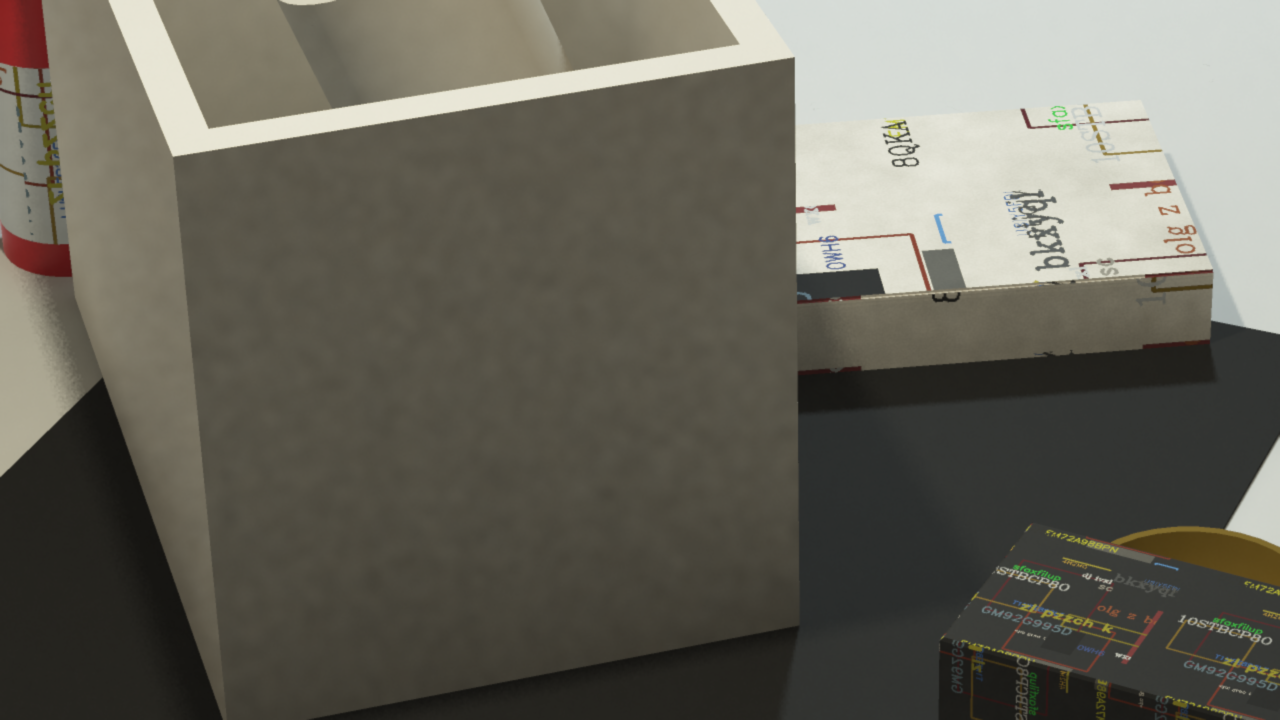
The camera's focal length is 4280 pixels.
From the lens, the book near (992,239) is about 1.63 m away.
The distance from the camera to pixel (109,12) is 1.40 m.
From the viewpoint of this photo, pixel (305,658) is 1.42 m away.
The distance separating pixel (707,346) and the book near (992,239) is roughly 0.26 m.
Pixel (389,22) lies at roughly 1.43 m from the camera.
